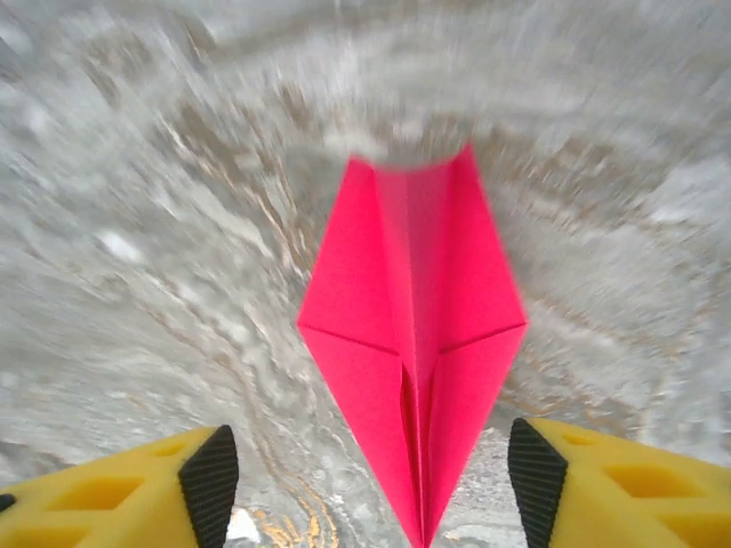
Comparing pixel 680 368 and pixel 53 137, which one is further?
pixel 53 137

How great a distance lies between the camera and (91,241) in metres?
0.277

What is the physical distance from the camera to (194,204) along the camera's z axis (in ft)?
0.868

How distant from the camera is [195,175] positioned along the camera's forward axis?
26.6 centimetres

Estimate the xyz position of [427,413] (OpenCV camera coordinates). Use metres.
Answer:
(0.028, 0.064, 0.204)

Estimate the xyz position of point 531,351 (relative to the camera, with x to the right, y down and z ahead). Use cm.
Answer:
(8.1, 3.8, 22.0)

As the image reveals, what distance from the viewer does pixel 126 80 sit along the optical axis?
0.925 feet

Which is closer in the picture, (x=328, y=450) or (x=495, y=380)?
(x=495, y=380)

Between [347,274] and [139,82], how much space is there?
18.8cm

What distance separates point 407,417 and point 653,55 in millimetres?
216

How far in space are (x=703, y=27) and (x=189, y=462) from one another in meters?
0.285

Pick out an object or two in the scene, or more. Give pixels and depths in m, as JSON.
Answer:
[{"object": "paper plane", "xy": [411, 343], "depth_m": 0.202}]

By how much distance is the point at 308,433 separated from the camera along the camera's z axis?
239 millimetres

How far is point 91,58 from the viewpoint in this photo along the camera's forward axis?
0.289 meters

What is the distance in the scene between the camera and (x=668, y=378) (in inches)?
8.14

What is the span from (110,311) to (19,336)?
6.8 cm

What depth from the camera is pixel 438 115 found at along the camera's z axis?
9.41 inches

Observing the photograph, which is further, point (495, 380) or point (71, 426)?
point (71, 426)
